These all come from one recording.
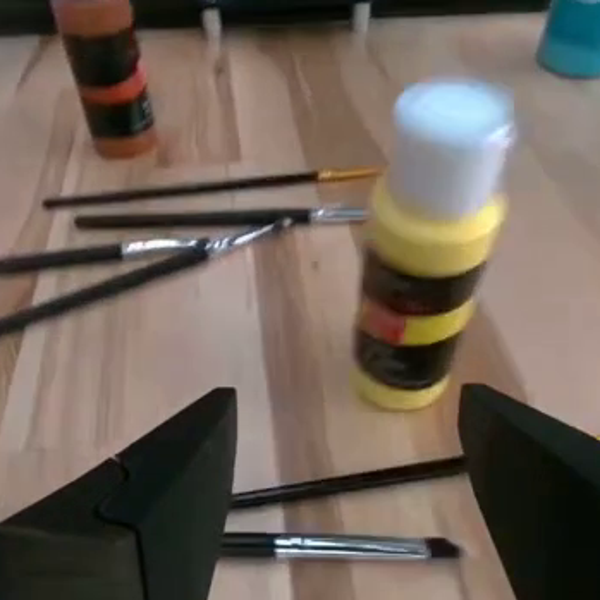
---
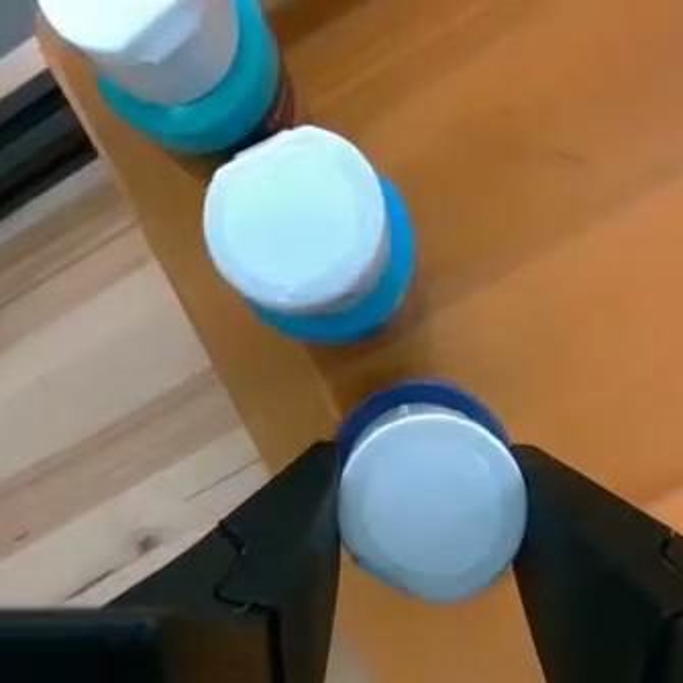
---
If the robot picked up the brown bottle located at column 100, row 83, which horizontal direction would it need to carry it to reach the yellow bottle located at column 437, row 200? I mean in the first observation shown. right
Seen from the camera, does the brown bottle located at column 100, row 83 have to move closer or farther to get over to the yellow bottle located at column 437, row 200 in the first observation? closer
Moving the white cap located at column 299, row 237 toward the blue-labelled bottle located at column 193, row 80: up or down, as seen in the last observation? up
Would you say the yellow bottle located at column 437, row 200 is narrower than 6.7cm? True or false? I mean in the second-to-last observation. true
